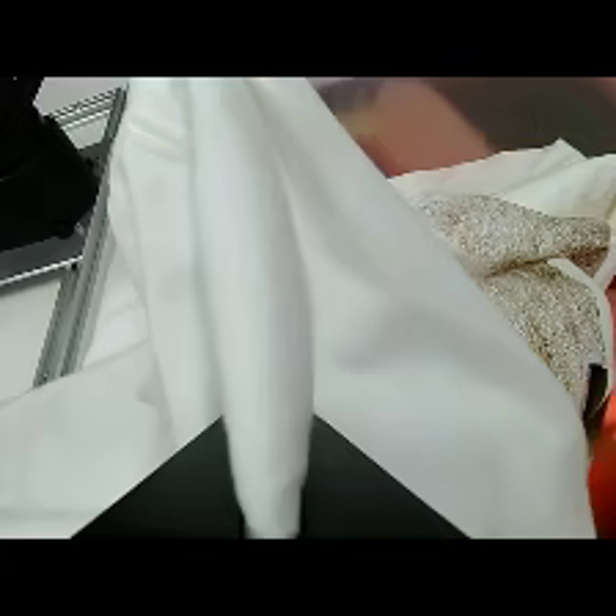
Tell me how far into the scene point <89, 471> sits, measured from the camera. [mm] 424 mm or so.
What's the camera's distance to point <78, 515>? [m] Depth: 0.405 m.
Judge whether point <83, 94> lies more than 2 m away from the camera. no
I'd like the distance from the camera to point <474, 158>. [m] Maybe 0.481 m.
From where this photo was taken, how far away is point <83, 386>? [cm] The depth is 46.4 cm.
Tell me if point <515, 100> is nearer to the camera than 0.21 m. no
